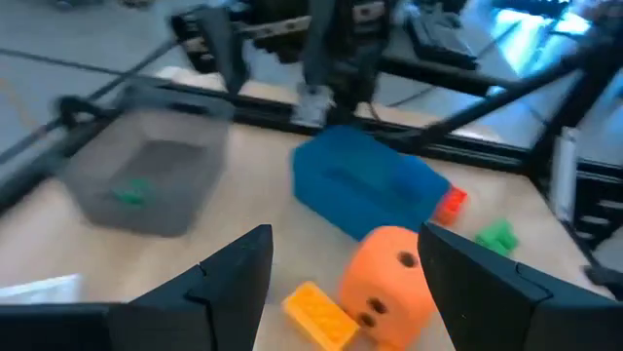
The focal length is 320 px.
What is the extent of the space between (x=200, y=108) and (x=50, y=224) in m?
0.229

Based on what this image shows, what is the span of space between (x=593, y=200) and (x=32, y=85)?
297.2 centimetres

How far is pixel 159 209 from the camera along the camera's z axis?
1.042ft

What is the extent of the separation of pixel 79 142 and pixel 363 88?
42.3cm

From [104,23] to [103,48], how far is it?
0.679 meters

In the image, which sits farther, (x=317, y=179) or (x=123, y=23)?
(x=123, y=23)

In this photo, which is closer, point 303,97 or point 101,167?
point 101,167

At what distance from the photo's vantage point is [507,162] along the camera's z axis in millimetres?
571

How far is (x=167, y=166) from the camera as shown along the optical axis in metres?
0.446

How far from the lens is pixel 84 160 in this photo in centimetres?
35.9

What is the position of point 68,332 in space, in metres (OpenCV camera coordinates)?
(-0.028, 0.018, 0.036)

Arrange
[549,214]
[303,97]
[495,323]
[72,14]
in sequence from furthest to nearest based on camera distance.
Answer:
[72,14] → [303,97] → [549,214] → [495,323]

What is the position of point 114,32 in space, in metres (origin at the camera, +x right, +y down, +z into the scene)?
(-1.952, -1.427, 3.049)

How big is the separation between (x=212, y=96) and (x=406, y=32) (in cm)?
64.3

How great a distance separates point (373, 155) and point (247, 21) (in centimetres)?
26.3

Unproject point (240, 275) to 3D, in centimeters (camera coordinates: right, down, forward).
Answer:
(-1.7, 2.3, 7.5)

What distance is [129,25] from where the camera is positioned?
3.254 meters

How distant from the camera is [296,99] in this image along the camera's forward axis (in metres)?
0.637

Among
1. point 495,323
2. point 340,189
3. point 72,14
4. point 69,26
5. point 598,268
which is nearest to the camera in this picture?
point 495,323

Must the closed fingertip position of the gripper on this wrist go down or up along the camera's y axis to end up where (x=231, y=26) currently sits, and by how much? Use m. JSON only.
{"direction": "up", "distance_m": 0.138}

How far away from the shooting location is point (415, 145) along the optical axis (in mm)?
560

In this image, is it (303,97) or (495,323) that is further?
(303,97)

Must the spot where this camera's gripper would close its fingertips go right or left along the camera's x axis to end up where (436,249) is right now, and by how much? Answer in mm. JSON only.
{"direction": "right", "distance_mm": 26}

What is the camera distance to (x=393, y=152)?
44.2cm

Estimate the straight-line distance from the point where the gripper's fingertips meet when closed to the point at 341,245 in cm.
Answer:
28.4

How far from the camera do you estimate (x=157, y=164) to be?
0.444 metres

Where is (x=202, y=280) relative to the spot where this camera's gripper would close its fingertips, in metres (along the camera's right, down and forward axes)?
(-0.034, 0.003, -0.043)
